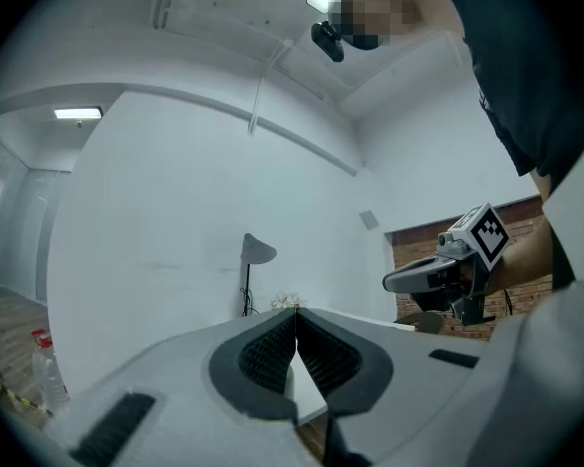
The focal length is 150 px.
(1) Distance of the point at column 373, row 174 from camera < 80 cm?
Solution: no
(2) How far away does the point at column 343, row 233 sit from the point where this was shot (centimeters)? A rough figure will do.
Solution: Its depth is about 128 cm.
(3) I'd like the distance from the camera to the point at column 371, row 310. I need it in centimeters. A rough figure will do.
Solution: Its depth is about 132 cm.
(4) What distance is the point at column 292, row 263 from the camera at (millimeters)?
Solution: About 951 mm from the camera.
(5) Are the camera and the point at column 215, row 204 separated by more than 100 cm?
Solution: no
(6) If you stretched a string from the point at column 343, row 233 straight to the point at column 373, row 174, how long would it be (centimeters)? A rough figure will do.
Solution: The distance is about 80 cm.
